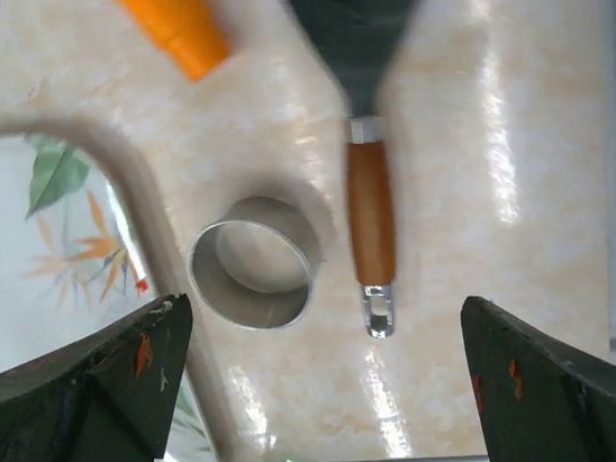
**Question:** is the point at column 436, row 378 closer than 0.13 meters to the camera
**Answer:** no

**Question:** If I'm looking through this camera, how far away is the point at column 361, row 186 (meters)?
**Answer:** 0.242 meters from the camera.

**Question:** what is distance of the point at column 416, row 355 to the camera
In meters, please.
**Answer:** It's roughly 0.311 meters from the lens.

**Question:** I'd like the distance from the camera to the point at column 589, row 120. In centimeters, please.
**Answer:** About 22.9 centimeters.

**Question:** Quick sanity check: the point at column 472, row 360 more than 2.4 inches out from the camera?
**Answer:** yes

